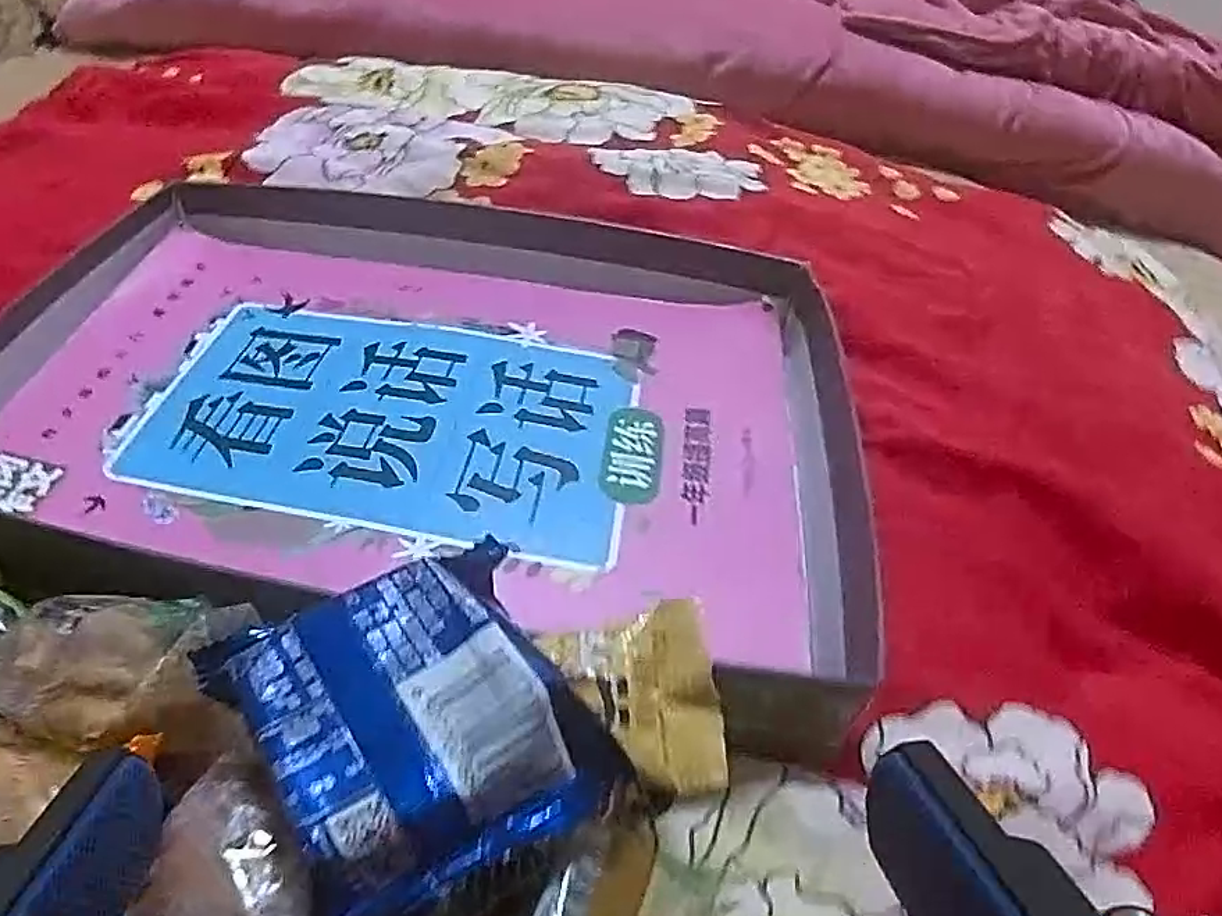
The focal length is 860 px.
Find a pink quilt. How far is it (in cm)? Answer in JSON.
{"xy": [704, 24], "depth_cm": 64.1}
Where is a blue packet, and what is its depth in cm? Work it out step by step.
Pixel: (417, 733)
Opposite edges: (282, 801), (560, 678)
Span in the image = sqrt((560 - 282)**2 + (801 - 678)**2) = 304 px
True span ~ 5.2 cm
Depth = focal length * true span / span in the image = 860 * 5.2 / 304 = 14.7 cm
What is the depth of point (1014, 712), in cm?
20.1
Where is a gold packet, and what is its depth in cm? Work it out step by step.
Pixel: (649, 676)
Opposite edges: (616, 625), (667, 793)
Span in the image = sqrt((667 - 616)**2 + (793 - 625)**2) = 176 px
True span ~ 3.6 cm
Depth = focal length * true span / span in the image = 860 * 3.6 / 176 = 17.6 cm
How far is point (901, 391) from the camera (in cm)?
32.2
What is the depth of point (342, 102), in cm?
55.2
